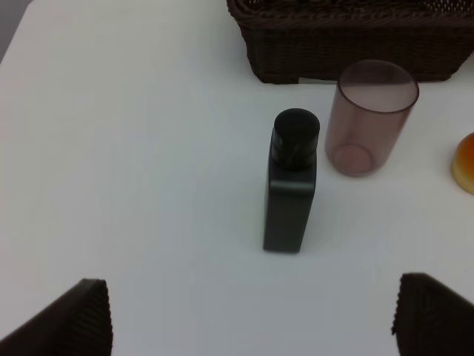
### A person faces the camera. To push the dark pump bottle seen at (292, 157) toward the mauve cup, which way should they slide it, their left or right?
Left.

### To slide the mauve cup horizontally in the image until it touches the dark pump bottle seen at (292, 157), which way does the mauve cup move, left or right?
Left.

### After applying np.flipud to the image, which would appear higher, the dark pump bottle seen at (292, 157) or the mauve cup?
The dark pump bottle.

